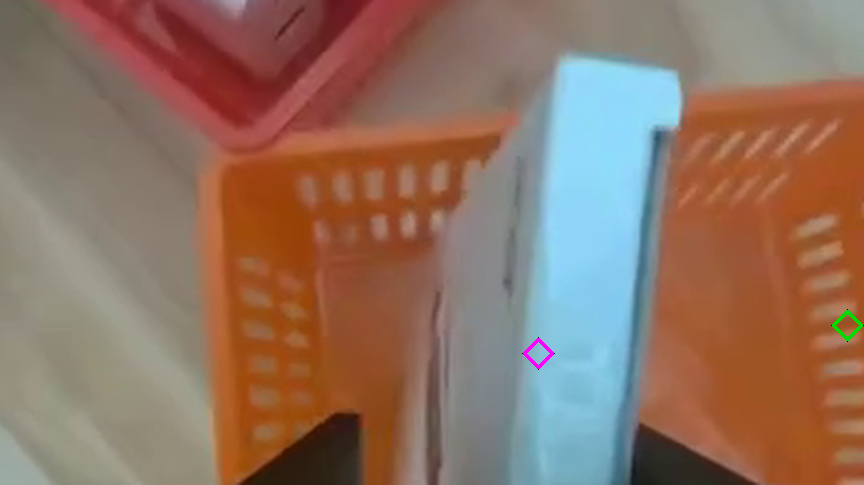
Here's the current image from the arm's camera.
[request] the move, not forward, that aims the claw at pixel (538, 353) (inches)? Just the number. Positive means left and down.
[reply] [-0.1, -0.9]
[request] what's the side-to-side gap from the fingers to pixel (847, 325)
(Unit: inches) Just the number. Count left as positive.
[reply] -3.7
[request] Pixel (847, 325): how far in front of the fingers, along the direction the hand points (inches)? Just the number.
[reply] 3.2
